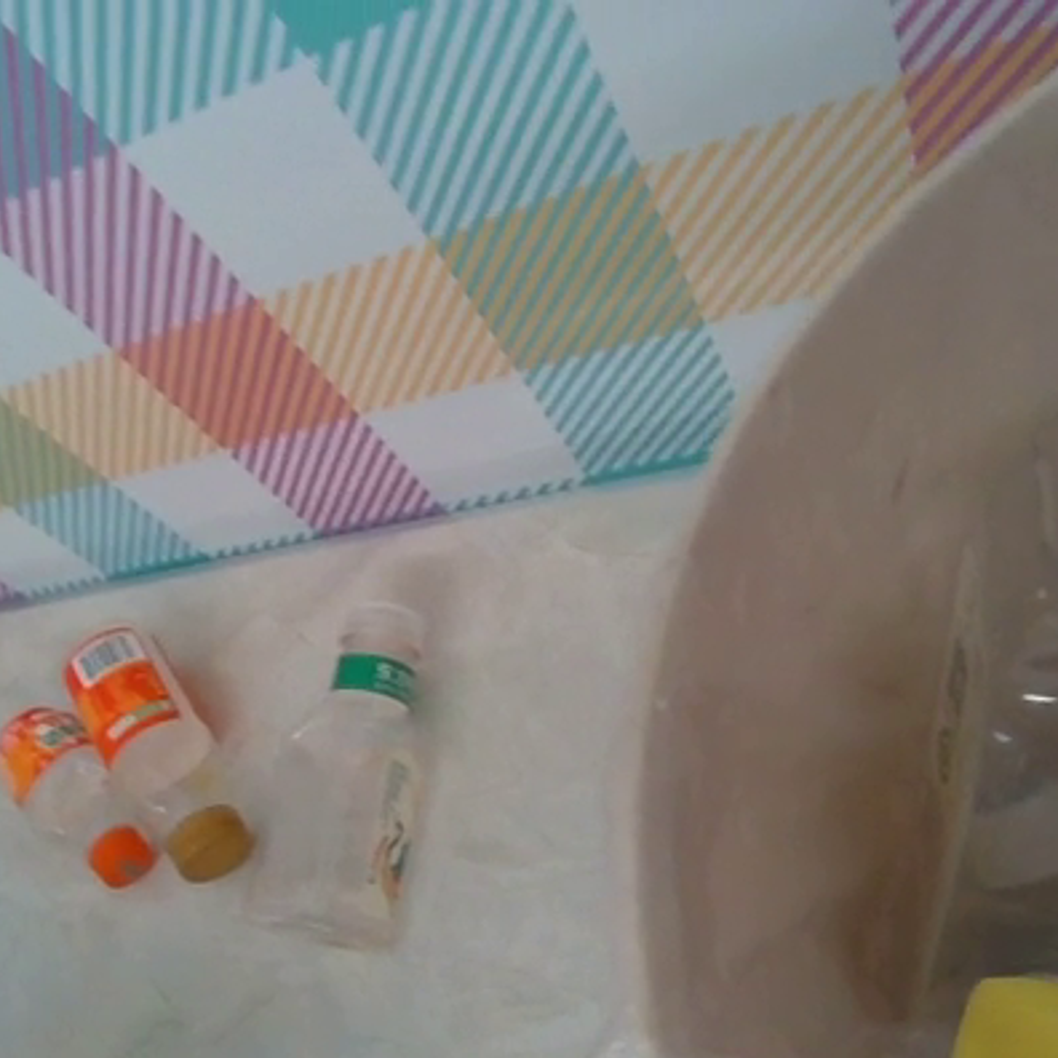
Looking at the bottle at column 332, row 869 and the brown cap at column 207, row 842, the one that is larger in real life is the bottle.
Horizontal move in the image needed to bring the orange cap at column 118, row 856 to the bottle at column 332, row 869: right.
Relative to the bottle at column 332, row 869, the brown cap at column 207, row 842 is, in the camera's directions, 63mm to the left, 11mm up and 8mm forward.
